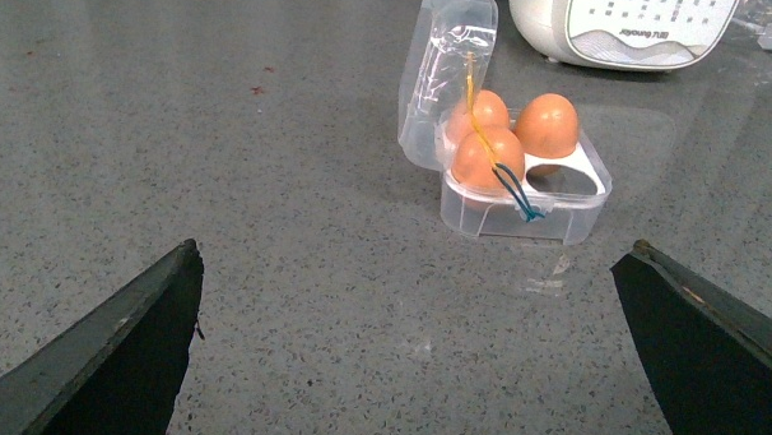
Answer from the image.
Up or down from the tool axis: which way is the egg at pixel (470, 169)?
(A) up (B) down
B
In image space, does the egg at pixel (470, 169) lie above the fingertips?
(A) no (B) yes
B
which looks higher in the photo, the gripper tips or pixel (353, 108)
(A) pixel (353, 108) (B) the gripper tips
A
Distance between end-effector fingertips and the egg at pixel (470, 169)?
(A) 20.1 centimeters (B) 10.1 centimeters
A
